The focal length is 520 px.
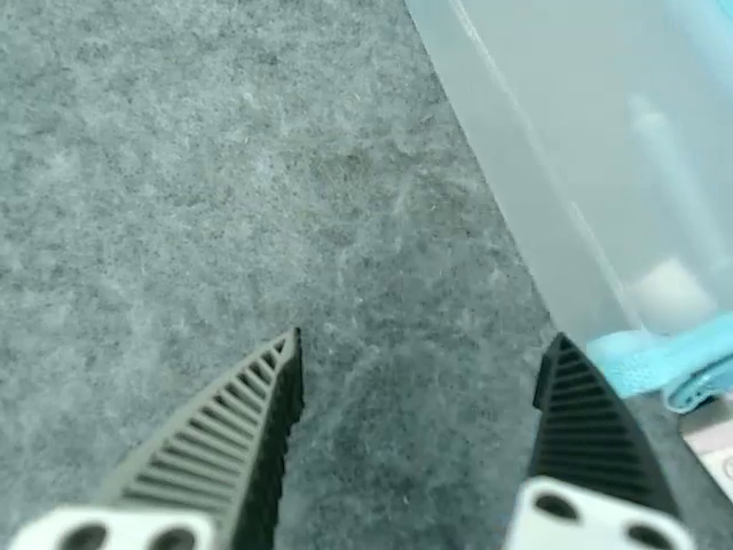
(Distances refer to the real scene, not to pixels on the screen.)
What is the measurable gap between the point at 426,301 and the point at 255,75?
98 mm

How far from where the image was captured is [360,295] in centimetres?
16.1

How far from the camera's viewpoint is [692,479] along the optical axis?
16.4cm

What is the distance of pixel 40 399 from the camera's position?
0.134 metres

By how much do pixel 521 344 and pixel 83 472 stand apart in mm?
130

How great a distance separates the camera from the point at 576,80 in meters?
0.208

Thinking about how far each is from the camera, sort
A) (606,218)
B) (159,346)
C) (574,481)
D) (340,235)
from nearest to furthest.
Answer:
1. (574,481)
2. (159,346)
3. (340,235)
4. (606,218)

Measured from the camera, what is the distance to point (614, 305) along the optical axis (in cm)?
17.8

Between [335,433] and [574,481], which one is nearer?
[574,481]

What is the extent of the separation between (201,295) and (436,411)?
3.06 inches

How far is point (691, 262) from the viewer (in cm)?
19.0

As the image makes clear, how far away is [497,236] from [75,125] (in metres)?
0.140

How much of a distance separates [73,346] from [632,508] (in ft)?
0.443

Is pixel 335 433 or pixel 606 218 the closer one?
pixel 335 433

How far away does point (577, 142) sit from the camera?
19.8 cm

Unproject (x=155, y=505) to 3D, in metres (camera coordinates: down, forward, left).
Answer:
(0.034, 0.076, 0.031)

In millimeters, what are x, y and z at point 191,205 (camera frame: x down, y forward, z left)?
(-22, 159, 53)

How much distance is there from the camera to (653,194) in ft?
0.645

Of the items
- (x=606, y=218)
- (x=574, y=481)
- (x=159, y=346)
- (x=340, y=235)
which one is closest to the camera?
(x=574, y=481)

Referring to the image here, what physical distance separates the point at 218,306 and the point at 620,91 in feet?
0.585

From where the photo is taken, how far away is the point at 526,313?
17.0 cm

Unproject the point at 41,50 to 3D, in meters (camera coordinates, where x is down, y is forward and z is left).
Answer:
(-0.073, 0.167, 0.105)

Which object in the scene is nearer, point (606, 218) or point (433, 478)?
point (433, 478)
